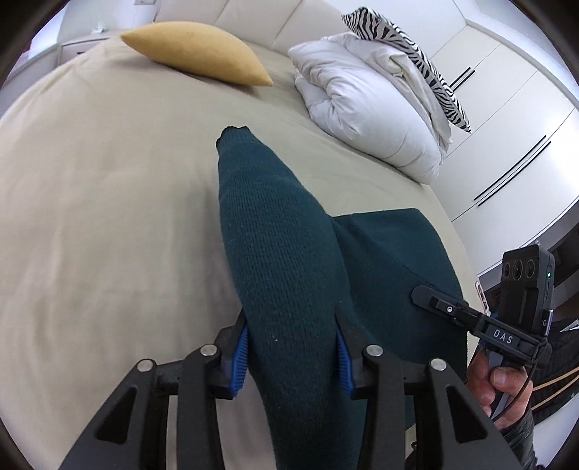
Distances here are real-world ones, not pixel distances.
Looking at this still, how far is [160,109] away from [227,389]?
0.367 metres

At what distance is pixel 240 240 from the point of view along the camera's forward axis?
0.116 meters

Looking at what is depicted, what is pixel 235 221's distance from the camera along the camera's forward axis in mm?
122

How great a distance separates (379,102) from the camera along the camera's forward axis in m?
0.428

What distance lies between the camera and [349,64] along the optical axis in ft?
1.415

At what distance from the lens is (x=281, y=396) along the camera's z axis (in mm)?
81

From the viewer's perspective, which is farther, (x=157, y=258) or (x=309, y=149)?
(x=309, y=149)

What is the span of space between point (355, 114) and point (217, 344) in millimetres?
545

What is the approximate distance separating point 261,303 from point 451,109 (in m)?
0.794

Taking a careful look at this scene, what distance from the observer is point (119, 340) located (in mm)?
113

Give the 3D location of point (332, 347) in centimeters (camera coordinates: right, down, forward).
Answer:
(1.9, 4.4, 9.0)

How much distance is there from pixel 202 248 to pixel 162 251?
0.038m

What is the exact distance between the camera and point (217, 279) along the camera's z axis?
18.2cm

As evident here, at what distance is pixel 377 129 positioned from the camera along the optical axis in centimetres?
47.2

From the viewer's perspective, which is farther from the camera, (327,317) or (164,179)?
(164,179)

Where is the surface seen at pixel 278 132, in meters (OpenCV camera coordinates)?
(-0.021, -0.220, 0.379)

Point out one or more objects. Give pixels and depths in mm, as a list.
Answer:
- beige bed (108, 216): 147 mm

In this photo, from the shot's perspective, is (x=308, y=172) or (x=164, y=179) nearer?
(x=164, y=179)
